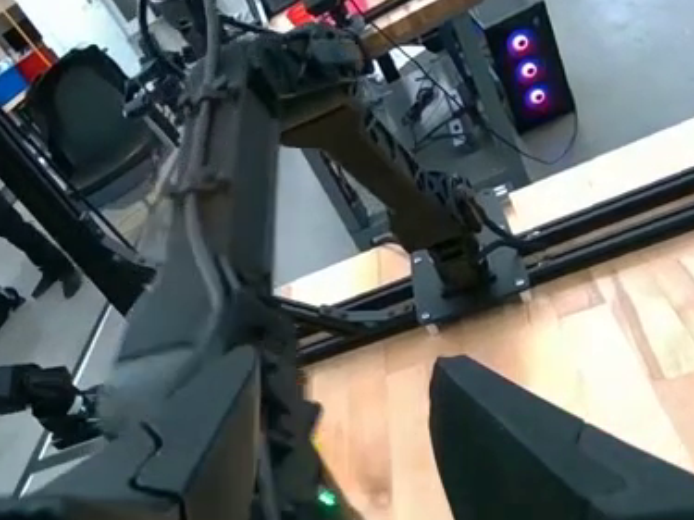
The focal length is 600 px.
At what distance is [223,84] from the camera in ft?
1.03

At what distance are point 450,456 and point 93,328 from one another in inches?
132.13

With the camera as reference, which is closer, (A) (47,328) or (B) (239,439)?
(B) (239,439)

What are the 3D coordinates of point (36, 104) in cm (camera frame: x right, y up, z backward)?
(-161.8, 81.0, -299.6)

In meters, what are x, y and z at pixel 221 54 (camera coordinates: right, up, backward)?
(-0.071, 0.115, -0.333)

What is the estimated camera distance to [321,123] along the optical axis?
42.9 cm

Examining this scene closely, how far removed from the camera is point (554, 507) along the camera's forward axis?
0.216 feet

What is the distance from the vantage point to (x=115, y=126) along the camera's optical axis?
3.10 metres

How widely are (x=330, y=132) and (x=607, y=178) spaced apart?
0.44m

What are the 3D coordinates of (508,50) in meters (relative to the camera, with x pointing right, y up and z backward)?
(0.611, 0.803, -2.380)

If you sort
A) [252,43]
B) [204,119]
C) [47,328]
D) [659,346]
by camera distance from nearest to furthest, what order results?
[204,119], [252,43], [659,346], [47,328]

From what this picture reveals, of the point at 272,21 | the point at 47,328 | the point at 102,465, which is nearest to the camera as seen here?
the point at 102,465

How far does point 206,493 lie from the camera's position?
0.225ft

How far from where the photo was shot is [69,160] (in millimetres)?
3052

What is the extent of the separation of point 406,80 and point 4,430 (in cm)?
262.6

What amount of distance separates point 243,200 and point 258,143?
0.04m

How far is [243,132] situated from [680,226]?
51.0 cm

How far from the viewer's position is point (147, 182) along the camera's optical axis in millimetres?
3148

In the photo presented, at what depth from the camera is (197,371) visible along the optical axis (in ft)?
0.68

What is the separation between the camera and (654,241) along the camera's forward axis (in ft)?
2.10

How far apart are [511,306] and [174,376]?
0.51 meters

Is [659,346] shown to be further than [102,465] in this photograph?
Yes

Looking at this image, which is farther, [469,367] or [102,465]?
[469,367]
